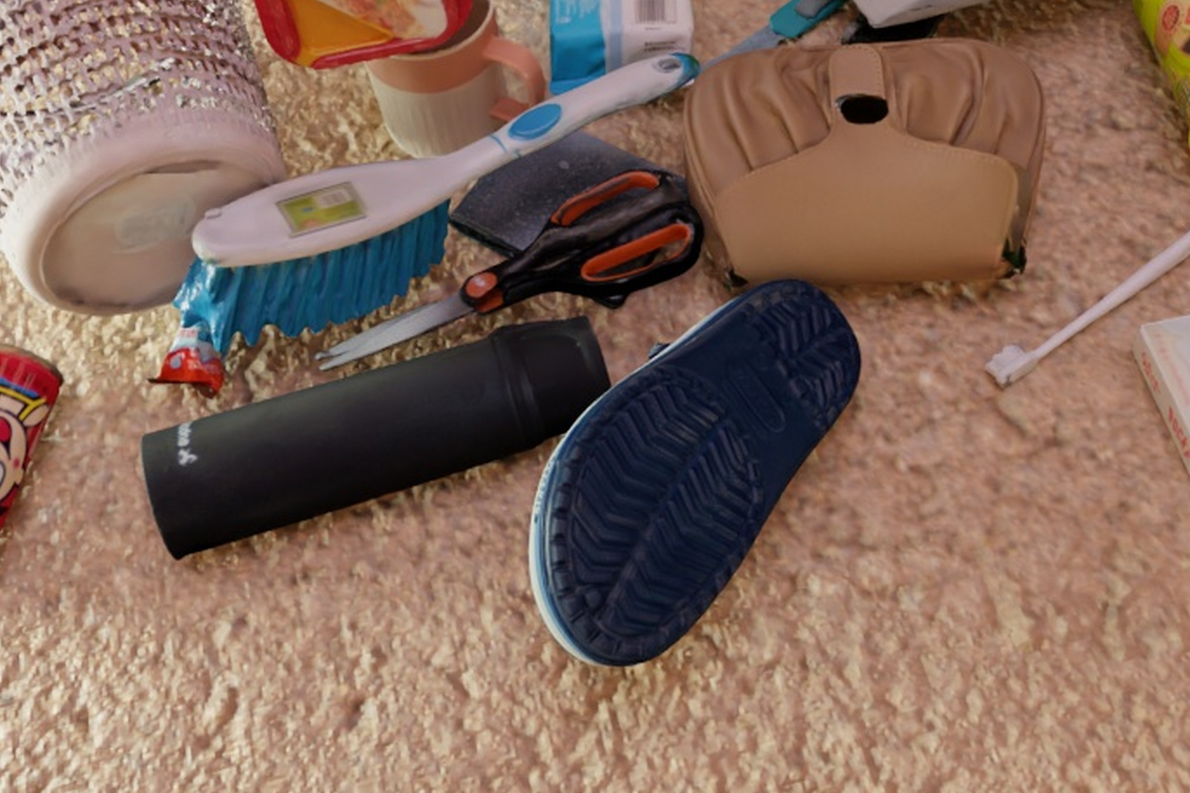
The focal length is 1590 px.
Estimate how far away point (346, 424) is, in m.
0.82
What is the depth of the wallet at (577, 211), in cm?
94.7
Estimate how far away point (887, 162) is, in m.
0.85
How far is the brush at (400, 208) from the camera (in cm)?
89.1
